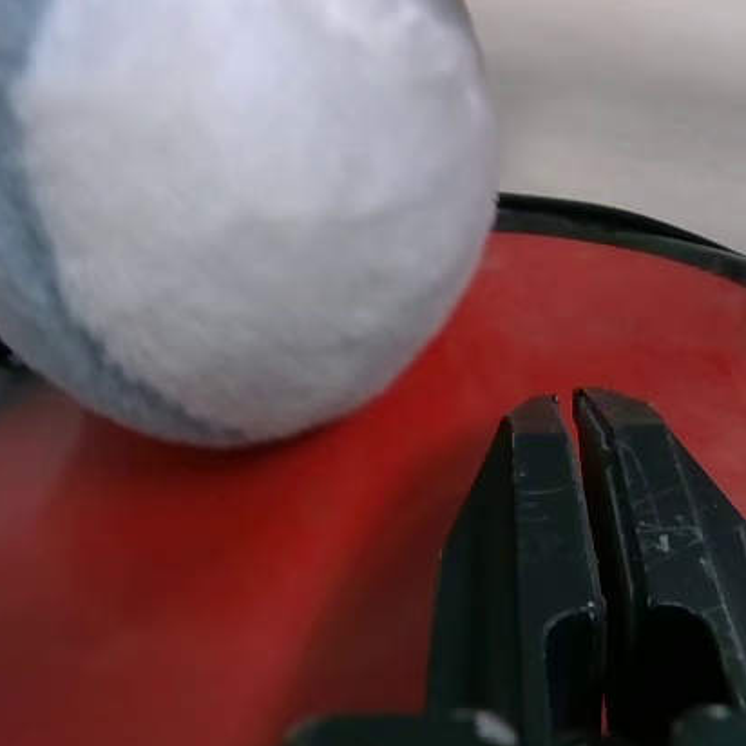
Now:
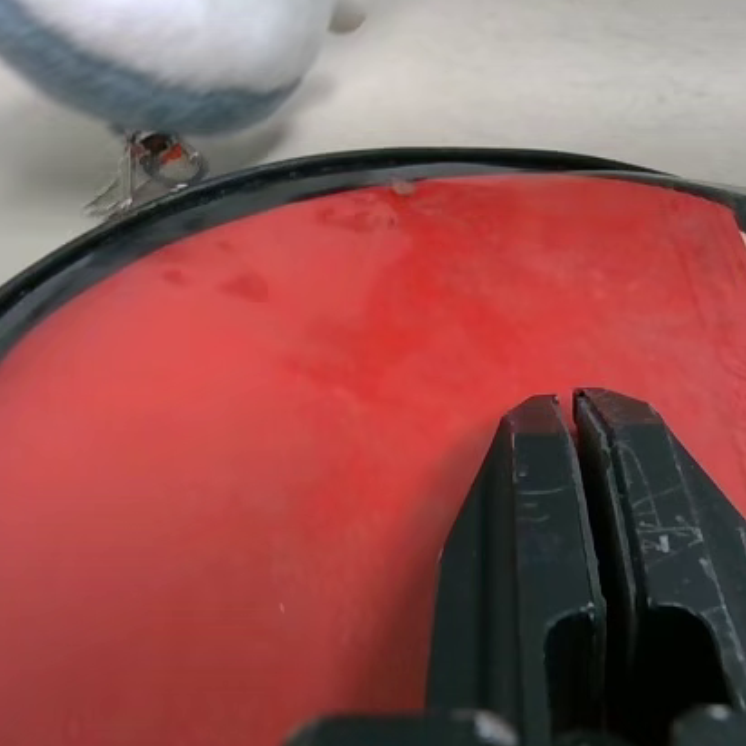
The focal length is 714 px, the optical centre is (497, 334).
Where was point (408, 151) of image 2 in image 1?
hidden
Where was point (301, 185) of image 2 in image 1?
hidden
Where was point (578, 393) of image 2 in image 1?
on the gripper
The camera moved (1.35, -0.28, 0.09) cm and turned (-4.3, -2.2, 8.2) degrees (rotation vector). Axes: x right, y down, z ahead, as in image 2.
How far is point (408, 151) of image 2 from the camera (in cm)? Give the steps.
Match in image 1: hidden, so can't triangulate
Depth by eye ≈ 15.6 cm
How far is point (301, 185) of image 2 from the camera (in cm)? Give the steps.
Match in image 1: hidden, so can't triangulate
Depth by eye ≈ 15.1 cm
